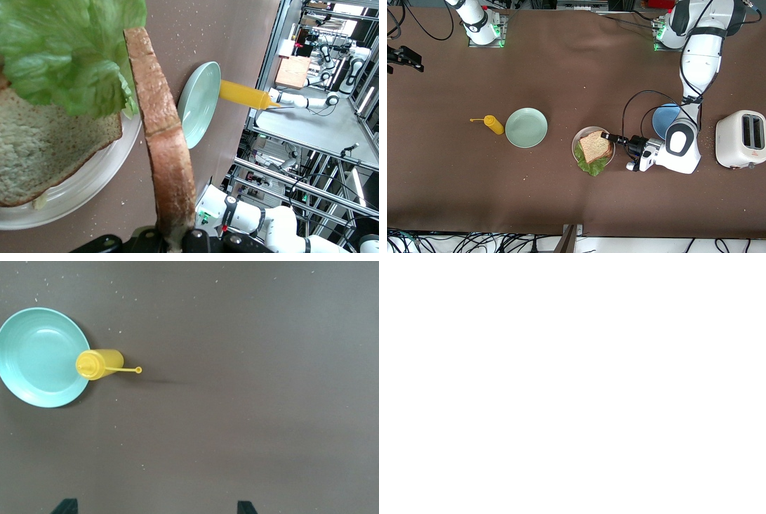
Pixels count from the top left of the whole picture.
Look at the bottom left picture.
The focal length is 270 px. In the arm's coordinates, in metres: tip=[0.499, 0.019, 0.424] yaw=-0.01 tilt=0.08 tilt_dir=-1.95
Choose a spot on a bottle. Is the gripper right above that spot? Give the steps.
Bottle: at (100, 364)
Spot straight below the gripper: (177, 397)
Gap right in the image ≈ -0.117 m
Gap up in the image ≈ 0.076 m
Image right, in the arm's axes = (cos(yaw), sin(yaw)) = (cos(-0.01), sin(-0.01)) = (1.000, -0.010)
Image up, in the arm's axes = (-sin(yaw), cos(yaw)) = (0.010, 1.000)
Move = gap right * image right + gap up * image up = -0.117 * (1.000, -0.010) + 0.076 * (0.010, 1.000) = (-0.116, 0.077) m
New position = tip + move = (0.499, 0.019) + (-0.116, 0.077) = (0.383, 0.096) m
Length of the move = sqrt((-0.116)^2 + 0.077^2) = 0.139 m
Lined up (within 0.02 m)? 0.139 >= 0.02, so no
